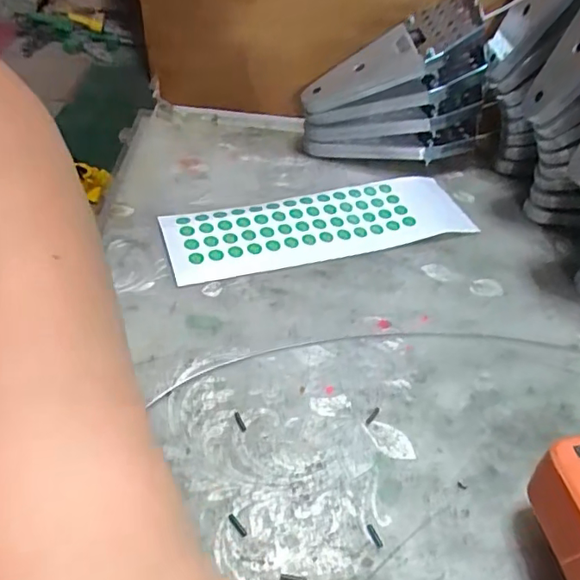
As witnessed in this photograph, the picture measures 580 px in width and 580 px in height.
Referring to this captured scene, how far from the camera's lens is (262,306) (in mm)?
316

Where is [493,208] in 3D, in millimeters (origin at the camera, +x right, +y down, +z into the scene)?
(161, -64, 412)

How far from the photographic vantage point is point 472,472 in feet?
0.826

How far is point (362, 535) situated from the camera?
0.227m

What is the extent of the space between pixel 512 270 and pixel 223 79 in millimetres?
295

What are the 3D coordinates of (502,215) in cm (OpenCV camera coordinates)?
(16.6, -5.8, 40.8)

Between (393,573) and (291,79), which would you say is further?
(291,79)

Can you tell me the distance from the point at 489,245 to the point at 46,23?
258.5 centimetres

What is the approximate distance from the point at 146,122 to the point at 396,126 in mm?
210

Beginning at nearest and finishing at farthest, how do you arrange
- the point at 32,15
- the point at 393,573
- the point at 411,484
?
the point at 393,573 < the point at 411,484 < the point at 32,15

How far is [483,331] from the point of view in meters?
0.320

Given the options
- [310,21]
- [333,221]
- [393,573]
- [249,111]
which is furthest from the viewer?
[249,111]

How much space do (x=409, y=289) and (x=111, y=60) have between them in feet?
8.016

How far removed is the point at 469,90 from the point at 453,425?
0.261m

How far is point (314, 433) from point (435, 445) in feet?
0.200

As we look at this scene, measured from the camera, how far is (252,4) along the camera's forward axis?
40.6cm

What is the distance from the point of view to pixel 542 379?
0.971ft

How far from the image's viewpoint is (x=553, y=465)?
207 millimetres

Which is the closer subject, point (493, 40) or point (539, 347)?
point (539, 347)

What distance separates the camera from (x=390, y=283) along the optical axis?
0.341 metres

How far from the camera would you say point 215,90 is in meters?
0.479

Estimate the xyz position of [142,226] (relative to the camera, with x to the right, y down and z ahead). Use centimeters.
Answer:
(-10.0, -4.3, 35.4)
